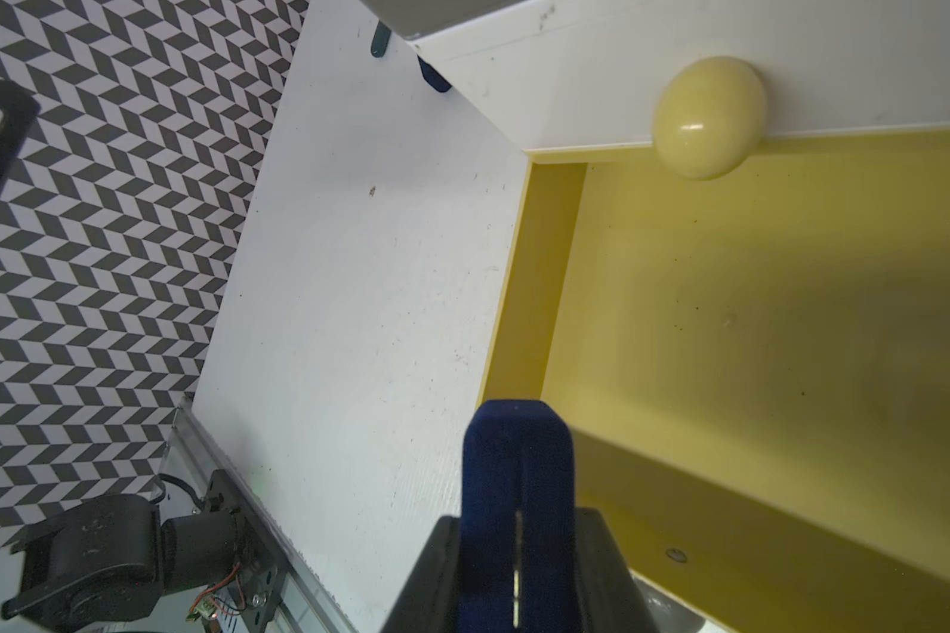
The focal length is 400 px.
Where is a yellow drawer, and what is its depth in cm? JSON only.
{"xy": [771, 332], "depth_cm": 17.8}
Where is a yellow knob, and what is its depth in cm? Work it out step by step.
Location: (711, 106)
Edges: (663, 93), (758, 141)
Size in pixels = sqrt((758 - 663)**2 + (141 - 93)**2) = 106 px
Real size ~ 2.7 cm
Depth = focal length * real size / size in pixels = 400 * 2.7 / 106 = 10.2 cm
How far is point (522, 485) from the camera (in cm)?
8.4
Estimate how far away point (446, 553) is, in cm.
7.7
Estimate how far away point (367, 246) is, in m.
0.384
